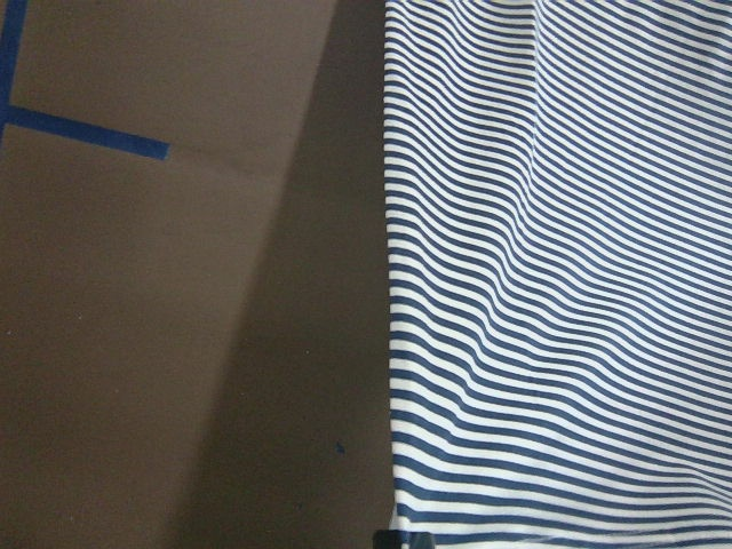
Question: Where along the depth axis is point (645,288), counting from the camera?
a) 309 mm
b) 1905 mm
c) 1039 mm
d) 566 mm
Answer: a)

Question: How far off is point (601,491) from point (328,160)?
a) 120 mm
b) 404 mm
c) 220 mm
d) 65 mm
Answer: c)

Question: Of point (625,169) and point (581,395), which is a longer way from the camera?
a) point (581,395)
b) point (625,169)
Answer: b)

